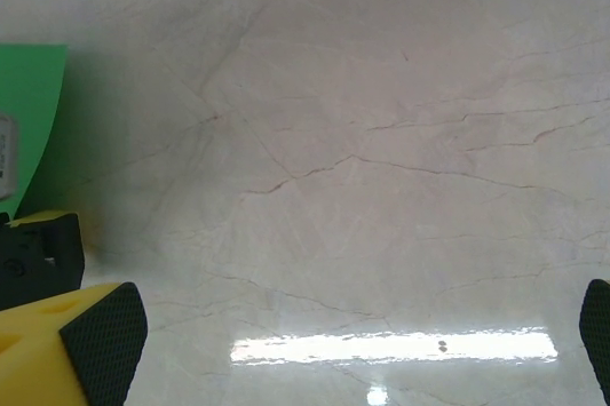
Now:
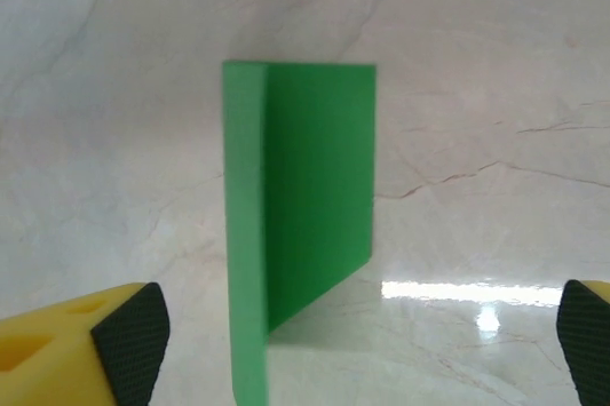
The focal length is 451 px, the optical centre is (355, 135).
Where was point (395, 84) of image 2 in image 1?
[266, 89]
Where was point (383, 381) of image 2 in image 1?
[247, 380]
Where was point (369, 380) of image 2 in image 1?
[232, 381]
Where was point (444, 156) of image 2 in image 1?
[307, 152]
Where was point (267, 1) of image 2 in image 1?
[153, 13]
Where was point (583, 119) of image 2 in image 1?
[416, 118]
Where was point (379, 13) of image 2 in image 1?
[255, 27]
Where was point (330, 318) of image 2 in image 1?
[196, 320]
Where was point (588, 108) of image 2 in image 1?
[420, 109]
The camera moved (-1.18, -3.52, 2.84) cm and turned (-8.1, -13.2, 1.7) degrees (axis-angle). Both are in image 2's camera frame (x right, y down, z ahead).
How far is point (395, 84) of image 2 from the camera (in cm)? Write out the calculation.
Same point in image 1: (266, 89)
Lens distortion: small
With the camera's turn undone = (266, 89) rotated by (8.1, 13.2, -1.7) degrees = (368, 26)
Disparity in y = 26 - 84 = -58 px
Pixels from centre = 26 - 135 = -109 px
Depth = (focal length * move down - pixels from centre * move ahead) / disparity = (451 * (-3.52) - (-109) * 2.84) / (-58) = (-1587.52 - (-309.56)) / (-58) = -1277.96 / (-58) = 22.0 cm
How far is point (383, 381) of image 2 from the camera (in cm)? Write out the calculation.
Same point in image 1: (247, 380)
Lens distortion: small
With the camera's turn undone = (247, 380) rotated by (8.1, 13.2, -1.7) degrees = (362, 299)
Disparity in y = 299 - 381 = -82 px
Pixels from centre = 299 - 135 = 164 px
Depth = (focal length * move down - pixels from centre * move ahead) / disparity = (451 * (-3.52) - 164 * 2.84) / (-82) = (-1587.52 - 465.76) / (-82) = -2053.28 / (-82) = 25.0 cm
